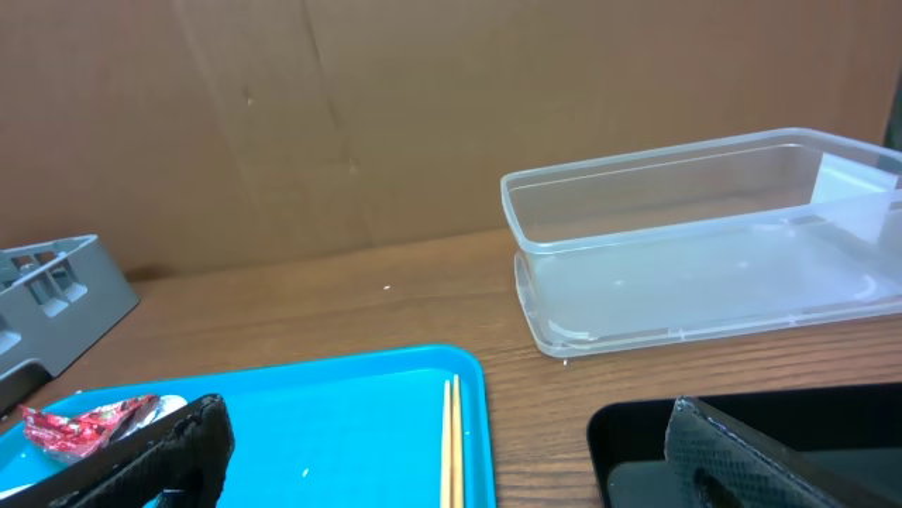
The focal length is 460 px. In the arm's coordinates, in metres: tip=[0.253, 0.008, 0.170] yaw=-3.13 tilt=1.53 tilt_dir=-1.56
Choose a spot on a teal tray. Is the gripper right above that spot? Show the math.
Teal tray: at (312, 409)
Where the gripper would land: below the picture
Offset right in the picture ≈ -0.143 m
Offset up in the picture ≈ 0.202 m
Picture right, in the arm's axes = (cos(yaw), sin(yaw)) = (cos(-3.13), sin(-3.13)) = (-1.000, -0.012)
Picture up, in the arm's axes = (-sin(yaw), cos(yaw)) = (0.012, -1.000)
Move = offset right × picture right + offset up × picture up = -0.143 × (-1.000, -0.012) + 0.202 × (0.012, -1.000) = (0.145, -0.200) m
Target = tip + move = (0.253, 0.008) + (0.145, -0.200) = (0.398, -0.192) m
Length of the move = √(0.145² + (-0.200)²) = 0.247 m
Lined up (within 0.02 m)? 0.247 ≥ 0.02, so no
